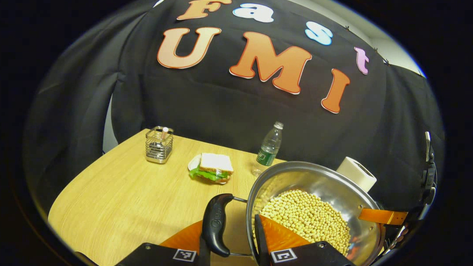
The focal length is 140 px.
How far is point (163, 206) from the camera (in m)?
0.27
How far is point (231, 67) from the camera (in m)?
0.52
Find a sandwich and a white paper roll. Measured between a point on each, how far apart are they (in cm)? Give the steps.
Sandwich: pixel (214, 169), depth ≈ 39.8 cm
White paper roll: pixel (350, 169), depth ≈ 45.7 cm
Gap in the image plane ≈ 59.5 cm
Depth gap = 45.7 - 39.8 = 5.9 cm
Distance = √(gap in the image plane² + depth gap²) = √(59.5² + 5.9²) = 59.8 cm
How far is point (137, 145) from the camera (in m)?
0.46
